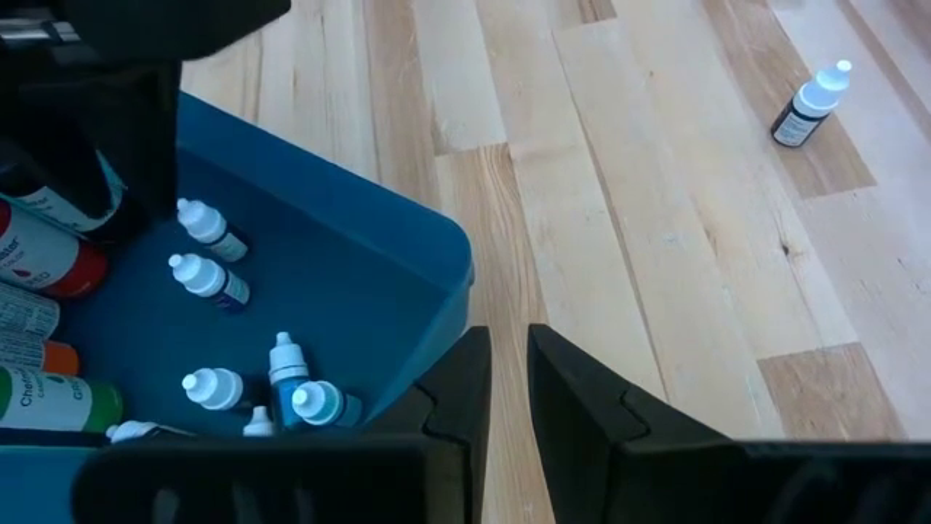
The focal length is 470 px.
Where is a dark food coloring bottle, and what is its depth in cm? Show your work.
Pixel: (809, 108)
Edges: (799, 90), (828, 114)
Size in pixels = √((828 − 799)² + (114 − 90)²) = 38 px
Actual size ≈ 1.8 cm
Depth = focal length × actual size ÷ size in pixels = 470 × 1.8 ÷ 38 = 22.3 cm
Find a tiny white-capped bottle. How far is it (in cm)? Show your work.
Pixel: (208, 281)
Edges: (169, 260), (247, 299)
Size in pixels = √((247 − 169)² + (299 − 260)²) = 87 px
Actual size ≈ 4.4 cm
Depth = focal length × actual size ÷ size in pixels = 470 × 4.4 ÷ 87 = 23.8 cm
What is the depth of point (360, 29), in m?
0.328
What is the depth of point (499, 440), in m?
0.214
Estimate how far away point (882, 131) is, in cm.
24.8
